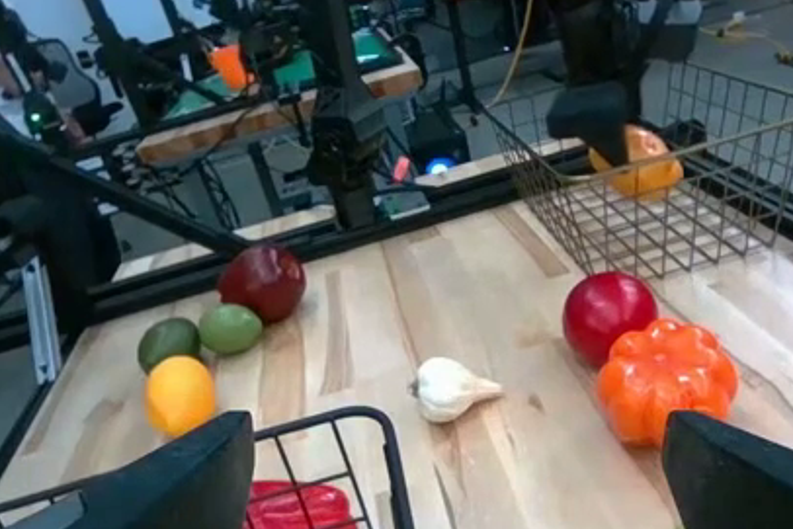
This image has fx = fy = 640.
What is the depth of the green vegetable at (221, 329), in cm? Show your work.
True size ≈ 5.8 cm
Edge pixels: (200, 329), (262, 329)
Size in pixels = 262 - 200 = 62 px
Depth = focal length · true size / size in pixels = 640 · 5.8 / 62 = 59.9 cm
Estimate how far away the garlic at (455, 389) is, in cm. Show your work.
True size ≈ 4.2 cm
Edge pixels: (438, 358), (466, 410)
Size in pixels = √((466 - 438)² + (410 - 358)²) = 59 px
Depth = focal length · true size / size in pixels = 640 · 4.2 / 59 = 45.6 cm
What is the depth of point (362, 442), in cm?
46.7
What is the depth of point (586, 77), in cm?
54.8
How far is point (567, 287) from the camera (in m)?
0.579
